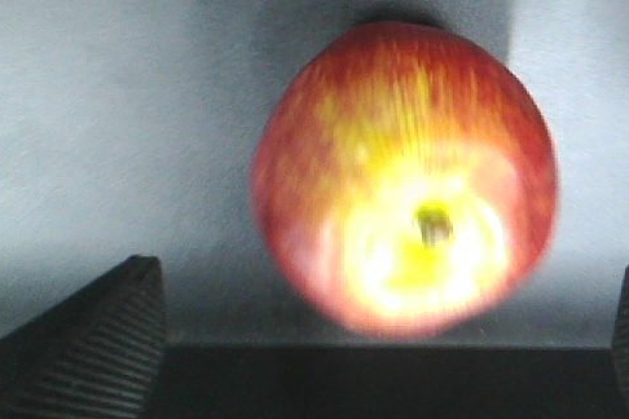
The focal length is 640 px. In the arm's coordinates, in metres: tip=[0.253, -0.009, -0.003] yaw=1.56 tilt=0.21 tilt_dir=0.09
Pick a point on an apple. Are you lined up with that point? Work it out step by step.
Apple: at (404, 181)
Where the gripper would land: (402, 253)
Offset right in the picture ≈ 0.000 m
Offset up in the picture ≈ 0.016 m
Picture right, in the arm's axes = (cos(yaw), sin(yaw)) = (cos(1.56), sin(1.56)) = (0.011, 1.000)
Picture up, in the arm's axes = (-sin(yaw), cos(yaw)) = (-1.000, 0.011)
Move = offset right × picture right + offset up × picture up = 0.000 × (0.011, 1.000) + 0.016 × (-1.000, 0.011) = (-0.016, 0.000) m
New position = tip + move = (0.253, -0.009) + (-0.016, 0.000) = (0.237, -0.009) m
Distance to move = √((-0.016)² + 0.000²) = 0.016 m
Lined up (within 0.02 m)? 0.016 < 0.02, so yes
